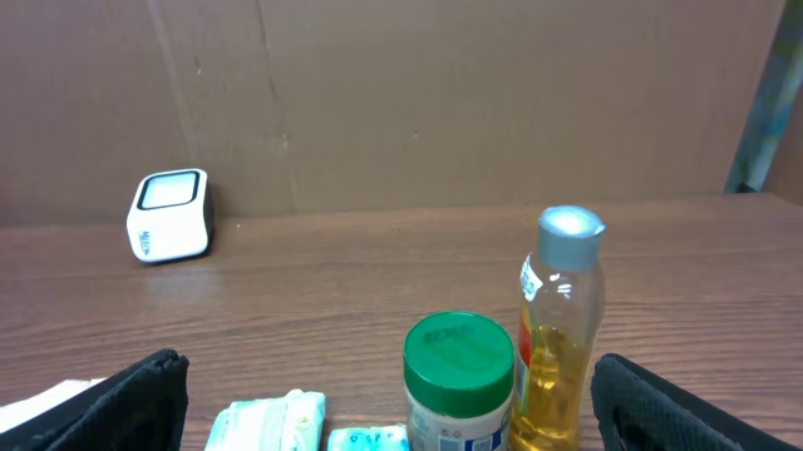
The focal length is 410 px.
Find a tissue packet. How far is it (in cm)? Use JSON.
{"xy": [277, 424], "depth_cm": 25.8}
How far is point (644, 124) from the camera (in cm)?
57.7
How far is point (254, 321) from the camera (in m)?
0.406
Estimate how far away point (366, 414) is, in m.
0.300
